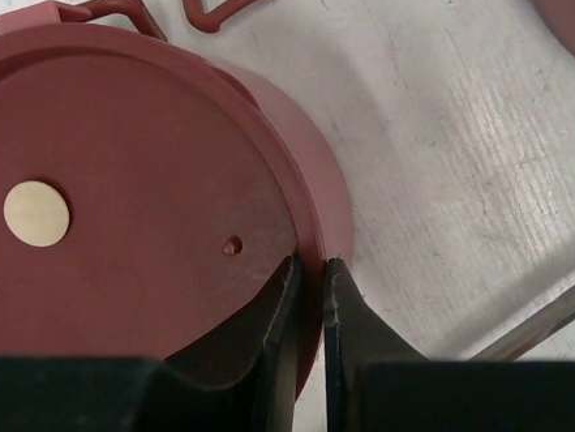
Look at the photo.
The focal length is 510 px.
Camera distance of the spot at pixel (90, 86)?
About 6.1 in.
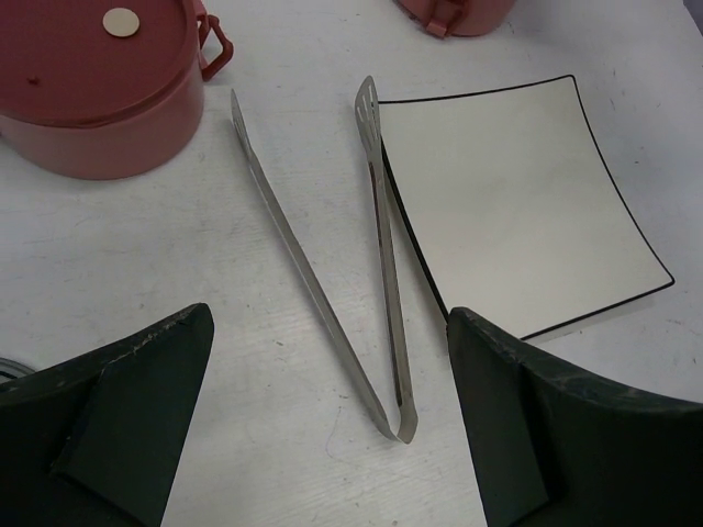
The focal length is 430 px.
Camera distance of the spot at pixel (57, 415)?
About 2.8 in.
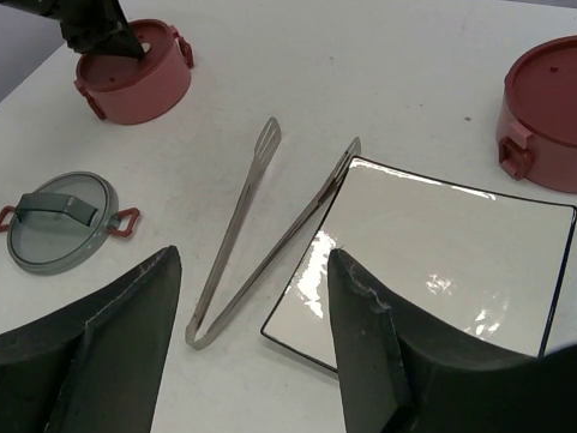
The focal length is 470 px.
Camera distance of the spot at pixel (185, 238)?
About 20.7 in.
